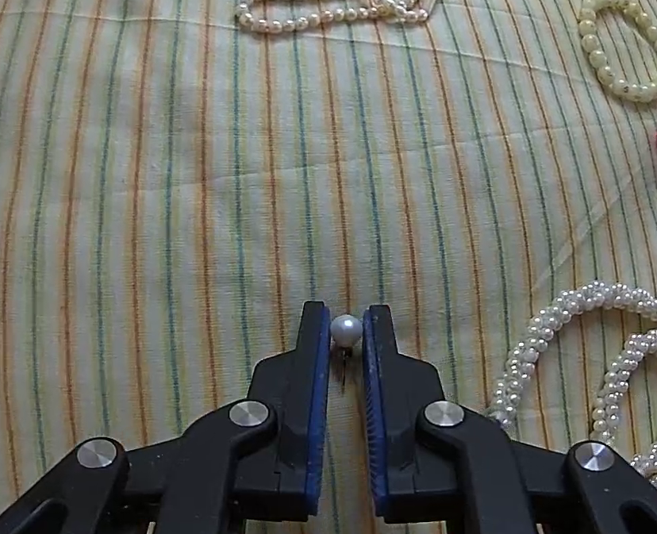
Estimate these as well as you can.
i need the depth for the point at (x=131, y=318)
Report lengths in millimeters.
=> 115 millimeters.
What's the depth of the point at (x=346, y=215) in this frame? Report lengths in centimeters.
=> 13.1 centimeters.
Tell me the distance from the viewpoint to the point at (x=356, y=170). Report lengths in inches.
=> 5.3 inches.
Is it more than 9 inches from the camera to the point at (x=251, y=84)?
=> Nope.
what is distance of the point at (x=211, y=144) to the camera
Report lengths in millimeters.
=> 127 millimeters.
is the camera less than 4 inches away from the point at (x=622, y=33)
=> Nope.
